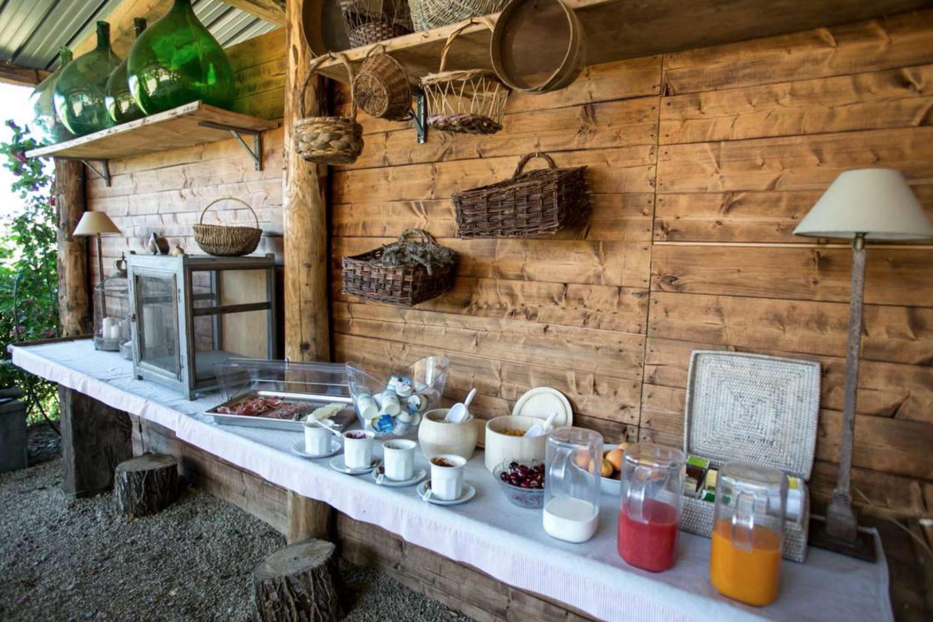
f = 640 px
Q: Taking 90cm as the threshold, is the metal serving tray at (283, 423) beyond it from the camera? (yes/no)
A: Yes.
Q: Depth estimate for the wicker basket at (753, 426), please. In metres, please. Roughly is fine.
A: Roughly 1.53m from the viewpoint.
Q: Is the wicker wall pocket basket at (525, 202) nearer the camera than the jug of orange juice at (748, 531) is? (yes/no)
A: No.
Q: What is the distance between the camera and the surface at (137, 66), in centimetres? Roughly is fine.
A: Looks like 249cm.
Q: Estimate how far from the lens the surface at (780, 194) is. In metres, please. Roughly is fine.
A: 1.49m, roughly.
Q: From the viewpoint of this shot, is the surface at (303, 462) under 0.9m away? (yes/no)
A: No.
